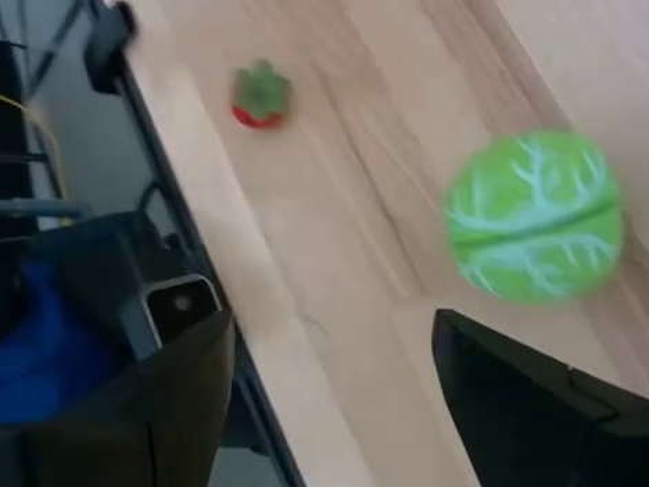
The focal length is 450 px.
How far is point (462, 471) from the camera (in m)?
0.185
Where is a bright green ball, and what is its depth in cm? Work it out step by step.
Pixel: (531, 200)
Edges: (520, 136), (548, 300)
Size in the image = √((548 - 520)² + (300 - 136)²) = 166 px
Physical size ≈ 4.8 cm
Distance = focal length × physical size / size in the image = 450 × 4.8 / 166 = 13.0 cm
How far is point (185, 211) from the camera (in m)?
0.272
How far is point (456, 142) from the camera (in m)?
0.170
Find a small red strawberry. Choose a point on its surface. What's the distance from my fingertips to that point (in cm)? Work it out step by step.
Where the fingertips would meet: pixel (331, 329), depth ≈ 10.9 cm
Small red strawberry: pixel (261, 85), depth ≈ 20.7 cm
Ahead = object depth - fingertip depth = 20.7 - 10.9 = 9.8 cm
Right of the fingertips ≈ -2.3 cm
Down from the fingertips ≈ -9.5 cm
Total distance = √(ahead² + right² + down²) = √(9.8² + (-2.3)² + (-9.5)²) = 13.8 cm
